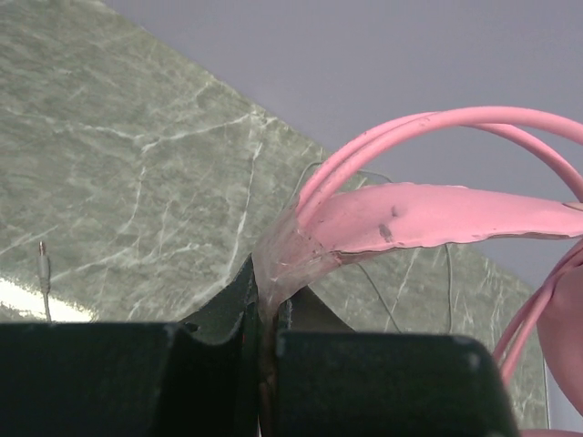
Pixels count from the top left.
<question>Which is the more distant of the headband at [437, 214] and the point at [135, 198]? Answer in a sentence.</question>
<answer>Ranking the headband at [437, 214] and the point at [135, 198] by depth, the farther comes out as the point at [135, 198].</answer>
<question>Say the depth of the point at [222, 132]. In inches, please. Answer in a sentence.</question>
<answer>The estimated depth of the point at [222, 132] from the camera is 19.0 inches.</answer>
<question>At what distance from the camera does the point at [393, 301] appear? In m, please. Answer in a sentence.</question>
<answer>Measured from the camera, the point at [393, 301] is 0.537 meters away.</answer>
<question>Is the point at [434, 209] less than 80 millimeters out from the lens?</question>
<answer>No</answer>
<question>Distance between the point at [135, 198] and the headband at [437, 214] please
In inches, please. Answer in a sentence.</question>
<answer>As the crow flies, the point at [135, 198] to the headband at [437, 214] is 14.4 inches.</answer>
